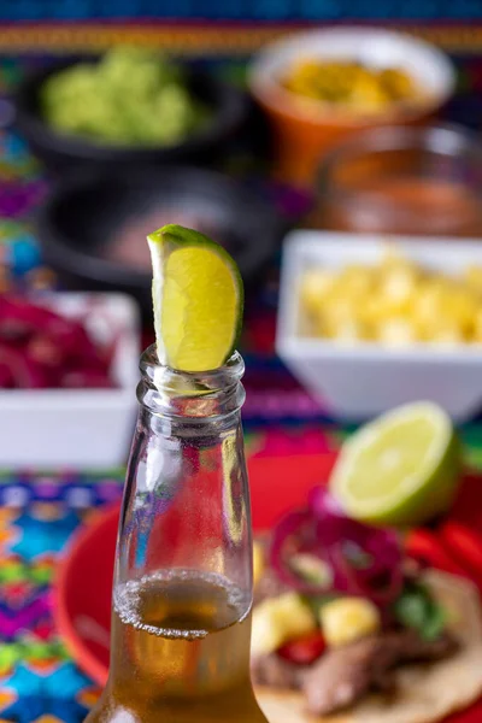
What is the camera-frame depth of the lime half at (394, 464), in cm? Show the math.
Opposite edges: (332, 470), (460, 470)
Physical span across the line of sight ≈ 5.5 cm
Span in pixels = 460 - 332 = 128 px
Focal length ≈ 1790 px
Distance = focal length × physical span / span in pixels = 1790 × 5.5 / 128 = 76.9 cm
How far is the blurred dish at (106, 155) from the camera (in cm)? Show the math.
Opposite edges: (16, 117), (245, 102)
Physical span across the line of sight ≈ 15.1 cm
Span in pixels = √((245 - 16)² + (117 - 102)²) = 229 px
Distance = focal length × physical span / span in pixels = 1790 × 15.1 / 229 = 118.0 cm
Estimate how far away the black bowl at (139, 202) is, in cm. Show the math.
Opposite edges: (41, 247), (283, 233)
Physical span across the line of sight ≈ 14.1 cm
Span in pixels = √((283 - 41)² + (247 - 233)²) = 242 px
Distance = focal length × physical span / span in pixels = 1790 × 14.1 / 242 = 104.3 cm
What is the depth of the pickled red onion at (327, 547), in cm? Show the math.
Opposite edges: (280, 521), (397, 595)
Physical span across the line of sight ≈ 5.5 cm
Span in pixels = √((397 - 280)² + (595 - 521)²) = 138 px
Distance = focal length × physical span / span in pixels = 1790 × 5.5 / 138 = 71.3 cm
